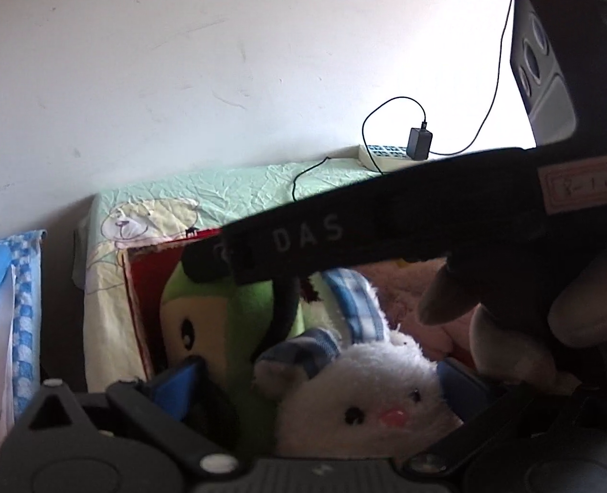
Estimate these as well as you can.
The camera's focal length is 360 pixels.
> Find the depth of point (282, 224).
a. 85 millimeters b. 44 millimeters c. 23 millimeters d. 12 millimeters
a
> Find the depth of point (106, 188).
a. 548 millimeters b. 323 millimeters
a
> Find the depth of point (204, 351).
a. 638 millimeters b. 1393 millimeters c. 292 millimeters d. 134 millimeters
d
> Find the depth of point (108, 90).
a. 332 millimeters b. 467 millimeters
b
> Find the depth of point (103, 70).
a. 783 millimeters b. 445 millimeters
b
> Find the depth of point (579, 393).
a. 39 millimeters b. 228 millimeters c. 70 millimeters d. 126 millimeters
c
